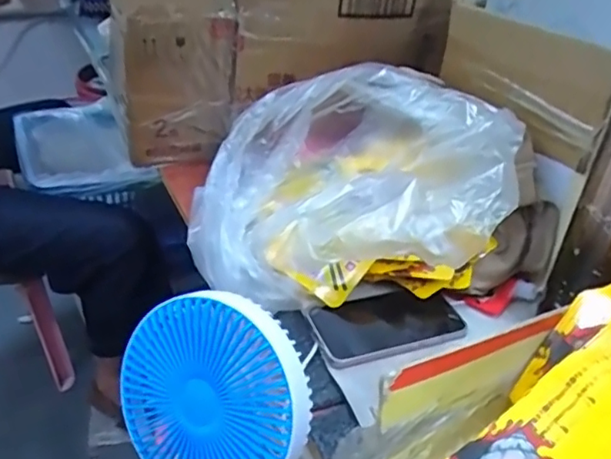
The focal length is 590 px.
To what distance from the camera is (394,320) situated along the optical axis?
0.710m

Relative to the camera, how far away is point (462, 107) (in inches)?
24.42

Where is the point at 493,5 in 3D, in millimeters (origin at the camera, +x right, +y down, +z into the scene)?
(231, -274, 726)

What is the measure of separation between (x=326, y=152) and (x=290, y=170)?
0.045 metres

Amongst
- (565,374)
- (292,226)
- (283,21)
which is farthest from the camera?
(283,21)

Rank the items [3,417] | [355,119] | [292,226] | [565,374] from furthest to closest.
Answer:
[3,417], [355,119], [292,226], [565,374]

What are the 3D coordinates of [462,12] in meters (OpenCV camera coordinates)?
(0.190, -0.261, 0.713)

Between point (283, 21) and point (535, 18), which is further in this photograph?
point (283, 21)

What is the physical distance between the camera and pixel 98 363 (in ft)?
3.941

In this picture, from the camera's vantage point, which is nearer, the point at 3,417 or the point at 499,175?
the point at 499,175

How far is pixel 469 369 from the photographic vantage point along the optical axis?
0.483m

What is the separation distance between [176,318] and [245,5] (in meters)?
0.485

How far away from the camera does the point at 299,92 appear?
60.6cm

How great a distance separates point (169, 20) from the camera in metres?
0.799

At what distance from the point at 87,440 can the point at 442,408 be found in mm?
985

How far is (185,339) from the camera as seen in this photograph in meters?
0.484

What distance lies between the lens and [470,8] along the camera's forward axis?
0.708 m

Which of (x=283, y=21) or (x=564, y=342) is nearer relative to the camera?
(x=564, y=342)

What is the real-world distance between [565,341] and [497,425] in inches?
4.37

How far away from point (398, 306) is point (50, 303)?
34.59 inches

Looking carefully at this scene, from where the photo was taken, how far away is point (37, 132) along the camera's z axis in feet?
4.473

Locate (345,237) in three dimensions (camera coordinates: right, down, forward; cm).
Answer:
(3.7, 0.7, 54.1)

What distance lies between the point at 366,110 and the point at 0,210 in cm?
70.4
